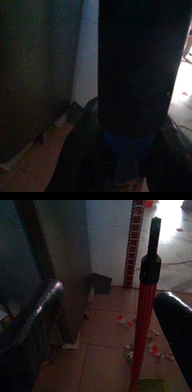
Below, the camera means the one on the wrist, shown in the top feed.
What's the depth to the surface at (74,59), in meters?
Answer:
1.063 m
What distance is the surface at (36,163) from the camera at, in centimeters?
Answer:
94.8 cm
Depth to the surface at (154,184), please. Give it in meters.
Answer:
0.066 m
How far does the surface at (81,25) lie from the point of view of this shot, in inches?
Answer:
40.4 in
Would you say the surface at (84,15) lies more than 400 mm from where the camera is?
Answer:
yes
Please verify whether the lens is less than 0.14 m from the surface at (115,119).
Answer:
yes
